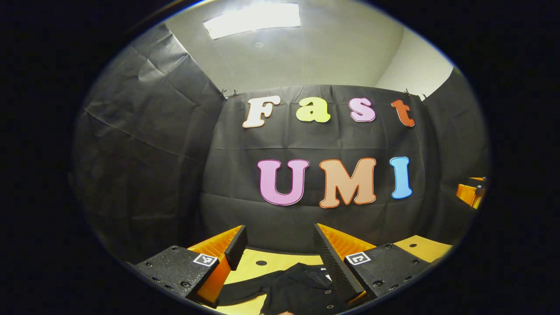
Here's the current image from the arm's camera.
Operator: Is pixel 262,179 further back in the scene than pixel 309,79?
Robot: Nope.
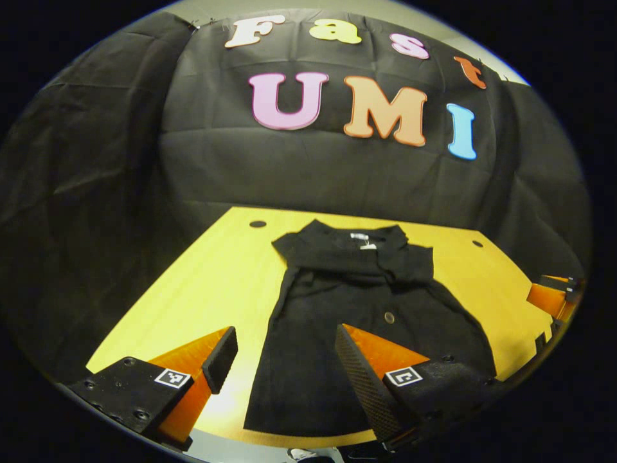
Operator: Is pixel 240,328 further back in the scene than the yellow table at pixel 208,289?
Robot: Nope.
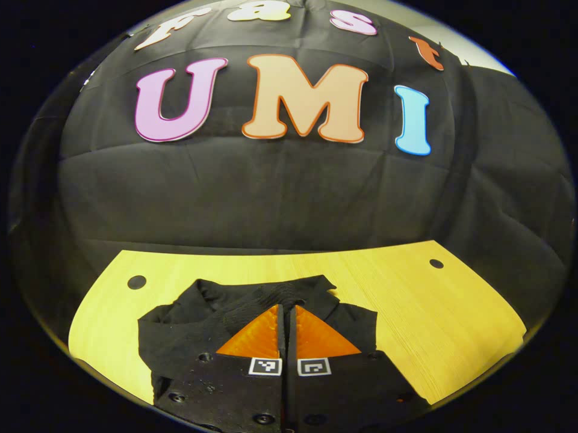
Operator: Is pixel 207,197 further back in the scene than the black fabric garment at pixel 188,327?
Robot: Yep.
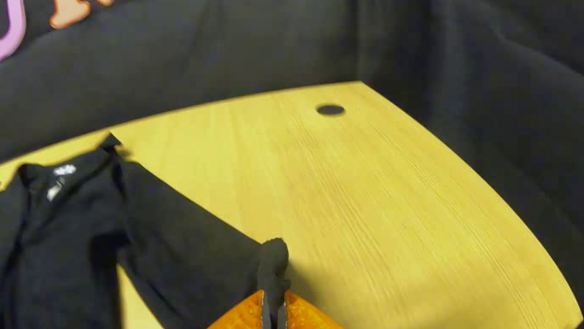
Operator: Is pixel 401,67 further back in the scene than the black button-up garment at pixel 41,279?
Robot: Yep.
